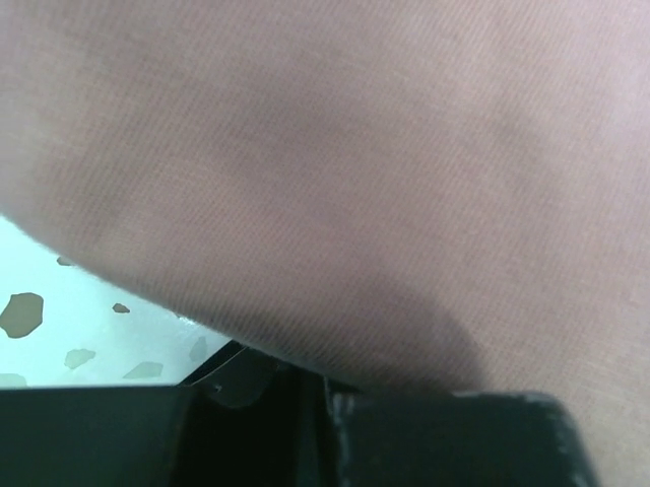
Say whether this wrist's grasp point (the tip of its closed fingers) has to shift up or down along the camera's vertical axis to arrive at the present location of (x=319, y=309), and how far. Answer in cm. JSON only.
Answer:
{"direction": "up", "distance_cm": 1.6}

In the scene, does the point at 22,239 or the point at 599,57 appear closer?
the point at 599,57

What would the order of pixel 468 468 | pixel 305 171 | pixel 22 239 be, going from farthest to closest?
pixel 22 239
pixel 305 171
pixel 468 468

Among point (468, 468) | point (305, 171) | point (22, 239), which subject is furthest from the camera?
point (22, 239)

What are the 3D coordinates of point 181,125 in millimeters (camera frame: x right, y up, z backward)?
(-18, 15, -47)

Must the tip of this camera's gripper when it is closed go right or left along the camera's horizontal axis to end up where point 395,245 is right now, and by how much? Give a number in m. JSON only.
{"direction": "right", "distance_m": 0.016}

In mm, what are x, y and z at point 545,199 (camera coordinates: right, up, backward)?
(28, 6, -51)

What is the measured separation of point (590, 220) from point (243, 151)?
0.045 m

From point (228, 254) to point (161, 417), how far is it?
2.2 centimetres

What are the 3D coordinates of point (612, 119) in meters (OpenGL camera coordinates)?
(0.037, 0.017, -0.051)

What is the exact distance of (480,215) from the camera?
5.1 cm

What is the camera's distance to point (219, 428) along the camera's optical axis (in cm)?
4.1

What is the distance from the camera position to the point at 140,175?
48mm

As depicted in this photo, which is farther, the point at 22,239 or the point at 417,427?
the point at 22,239

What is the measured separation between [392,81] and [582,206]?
0.030 m

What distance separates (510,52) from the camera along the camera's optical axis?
0.049 meters

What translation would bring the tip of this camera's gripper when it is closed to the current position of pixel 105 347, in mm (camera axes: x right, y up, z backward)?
(-78, -14, -1)

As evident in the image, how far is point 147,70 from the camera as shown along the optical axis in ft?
0.149

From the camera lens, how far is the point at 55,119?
0.045 m

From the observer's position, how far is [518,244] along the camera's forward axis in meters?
0.051

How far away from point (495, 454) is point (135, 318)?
14.8cm

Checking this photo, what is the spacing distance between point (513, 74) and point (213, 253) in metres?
0.044

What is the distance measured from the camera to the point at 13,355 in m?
0.148

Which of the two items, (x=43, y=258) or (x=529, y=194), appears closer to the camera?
(x=529, y=194)

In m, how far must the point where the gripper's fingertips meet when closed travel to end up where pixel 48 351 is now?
0.100

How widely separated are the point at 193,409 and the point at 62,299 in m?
0.145

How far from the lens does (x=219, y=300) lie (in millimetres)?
51
